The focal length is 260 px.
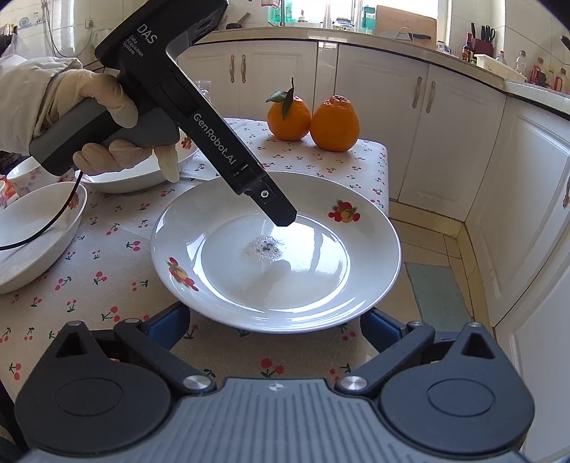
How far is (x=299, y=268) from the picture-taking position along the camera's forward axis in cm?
17.1

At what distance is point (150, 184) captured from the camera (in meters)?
0.28

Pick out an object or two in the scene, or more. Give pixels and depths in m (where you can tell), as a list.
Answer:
- cherry-print tablecloth (118, 271): 0.188 m
- green mat (435, 296): 0.865 m
- patterned cup (25, 178)
- white plate (303, 292): 0.158 m

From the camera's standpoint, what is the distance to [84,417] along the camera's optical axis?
0.120 feet

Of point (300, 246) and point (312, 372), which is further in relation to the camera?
point (300, 246)

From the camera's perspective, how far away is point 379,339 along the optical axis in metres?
0.10

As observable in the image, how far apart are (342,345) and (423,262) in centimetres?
103.9

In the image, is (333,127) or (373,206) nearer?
(373,206)

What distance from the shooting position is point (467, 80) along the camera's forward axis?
2.305 ft

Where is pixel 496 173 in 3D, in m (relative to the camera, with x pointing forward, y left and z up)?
(0.787, -0.918, 0.295)

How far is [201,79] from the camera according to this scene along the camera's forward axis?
1138 mm

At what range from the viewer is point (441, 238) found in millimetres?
1129

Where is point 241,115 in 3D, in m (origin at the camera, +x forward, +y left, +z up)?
(1.204, 0.171, 0.640)

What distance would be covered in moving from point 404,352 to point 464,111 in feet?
3.90

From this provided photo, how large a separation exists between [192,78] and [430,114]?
1164mm

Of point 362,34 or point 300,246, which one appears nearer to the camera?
point 300,246

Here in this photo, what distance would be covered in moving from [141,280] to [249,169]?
11.7cm

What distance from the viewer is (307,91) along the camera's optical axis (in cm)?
102.5
